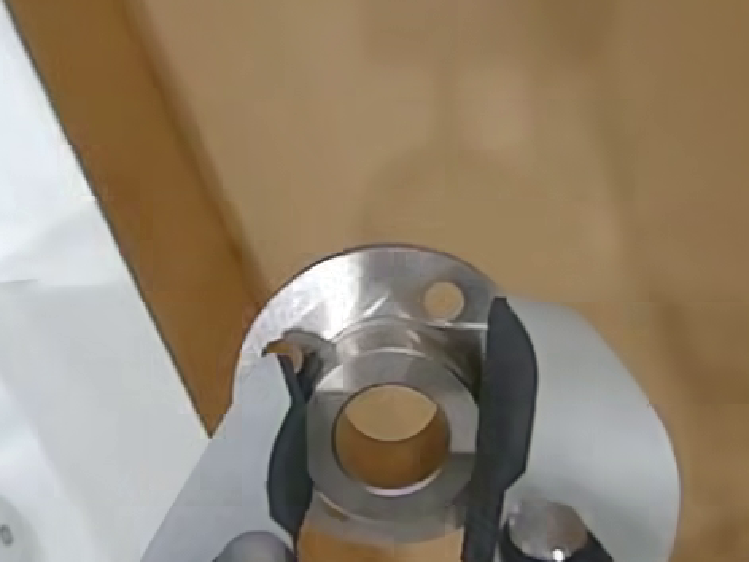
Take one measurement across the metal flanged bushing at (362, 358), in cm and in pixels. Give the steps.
True span ≈ 4.9 cm
Opposite edges: (339, 532), (378, 245)
Span in pixels = √((378 - 339)² + (532 - 245)²) = 290 px
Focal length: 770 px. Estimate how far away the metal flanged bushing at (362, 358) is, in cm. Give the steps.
Distance = focal length · true span / span in pixels = 770 · 4.9 / 290 = 13.0 cm
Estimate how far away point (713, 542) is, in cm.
25.9
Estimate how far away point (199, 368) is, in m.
0.20
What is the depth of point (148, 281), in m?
0.19
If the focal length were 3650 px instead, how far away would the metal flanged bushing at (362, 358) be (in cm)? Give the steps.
Distance = focal length · true span / span in pixels = 3650 · 4.9 / 290 = 61.7 cm
